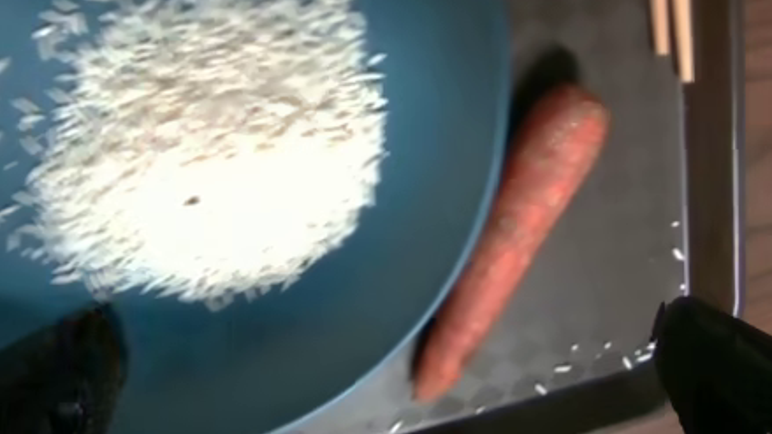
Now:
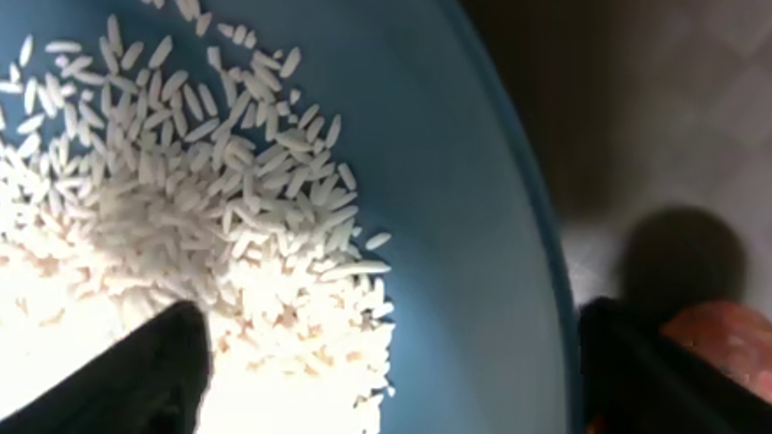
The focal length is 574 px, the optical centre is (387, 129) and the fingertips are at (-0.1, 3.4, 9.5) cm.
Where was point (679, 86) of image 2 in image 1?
out of view
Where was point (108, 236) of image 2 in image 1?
[208, 60]
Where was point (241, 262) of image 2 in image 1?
[295, 73]
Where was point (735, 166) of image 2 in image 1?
[568, 13]
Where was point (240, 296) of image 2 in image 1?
[295, 93]
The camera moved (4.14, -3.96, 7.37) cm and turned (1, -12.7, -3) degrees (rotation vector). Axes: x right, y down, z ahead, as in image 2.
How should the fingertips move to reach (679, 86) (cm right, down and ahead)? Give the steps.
Match in image 1: out of view, so can't triangulate
Depth by eye ≈ 10.6 cm
Right of the camera = (x - centre x) · depth / focal length = (679 - 387) · 10.6 / 574 = 5.4 cm
Down from the camera = (y - centre y) · depth / focal length = (86 - 129) · 10.6 / 574 = -0.8 cm
From the fingertips = (right, down, depth) - fingertips = (5.4, -0.8, 10.6) - (-0.1, 3.4, 9.5) = (5.5, -4.2, 1.1) cm
If I closed now, would that point be between the fingertips? no
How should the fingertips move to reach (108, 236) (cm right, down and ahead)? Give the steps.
Match in image 1: (208, 60)
Lens distortion: small
Without the rotation = (208, 60) rotated by (-1, 12.7, 3) degrees = (344, 67)
Disparity in x = 344 - 108 = 236 px
Pixels from centre = 344 - 387 = -43 px
Depth = (focal length · move right - pixels from centre · move ahead) / disparity = (574 · 4.14 - (-43) · 7.37) / 236 = (2376.36 - (-316.91)) / 236 = 2693.27 / 236 = 11.4 cm
Right of the camera = (x - centre x) · depth / focal length = (108 - 387) · 11.4 / 574 = -5.5 cm
Down from the camera = (y - centre y) · depth / focal length = (236 - 129) · 11.4 / 574 = 2.1 cm
From the fingertips = (right, down, depth) - fingertips = (-5.5, 2.1, 11.4) - (-0.1, 3.4, 9.5) = (-5.4, -1.3, 1.9) cm
If I closed now, would that point be between the fingertips? no
